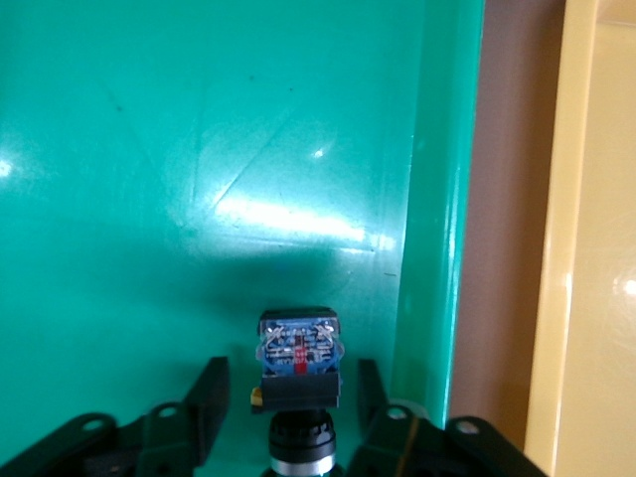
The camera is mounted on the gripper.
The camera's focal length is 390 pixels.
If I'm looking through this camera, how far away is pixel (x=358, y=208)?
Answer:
19.2 cm.
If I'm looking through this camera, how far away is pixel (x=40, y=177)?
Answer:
18.2 cm.
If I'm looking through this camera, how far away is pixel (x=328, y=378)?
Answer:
16.2 cm.
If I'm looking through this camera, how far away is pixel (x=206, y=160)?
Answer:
18.8 cm.
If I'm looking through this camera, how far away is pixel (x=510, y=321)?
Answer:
19.6 cm.
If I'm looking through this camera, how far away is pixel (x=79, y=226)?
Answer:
18.3 cm.
